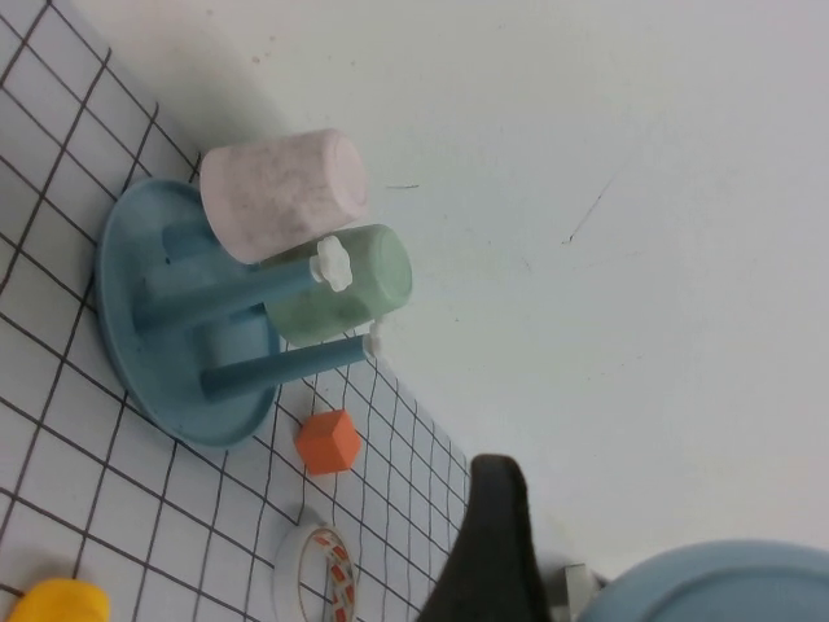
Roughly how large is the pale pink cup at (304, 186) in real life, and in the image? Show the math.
Real span ≈ 10.3 cm
Edges: (206, 213), (364, 171)
Span in the image = √((364 − 206)² + (213 − 171)²) = 163 px
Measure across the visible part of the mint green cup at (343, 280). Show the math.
Real span ≈ 10.4 cm
Edges: (267, 313), (406, 254)
Span in the image = √((406 − 267)² + (313 − 254)²) = 151 px
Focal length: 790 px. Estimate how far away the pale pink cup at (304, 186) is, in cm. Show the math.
Depth = focal length × real span / span in the image = 790 × 10.3 / 163 = 49.9 cm
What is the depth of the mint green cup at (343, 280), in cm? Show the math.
Depth = focal length × real span / span in the image = 790 × 10.4 / 151 = 54.4 cm
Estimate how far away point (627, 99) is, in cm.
57.1
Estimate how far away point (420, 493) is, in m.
0.859
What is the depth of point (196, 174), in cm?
60.9
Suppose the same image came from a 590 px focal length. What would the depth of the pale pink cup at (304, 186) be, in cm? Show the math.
Depth = focal length × real span / span in the image = 590 × 10.3 / 163 = 37.3 cm
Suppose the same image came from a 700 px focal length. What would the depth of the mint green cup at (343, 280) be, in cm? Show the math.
Depth = focal length × real span / span in the image = 700 × 10.4 / 151 = 48.2 cm
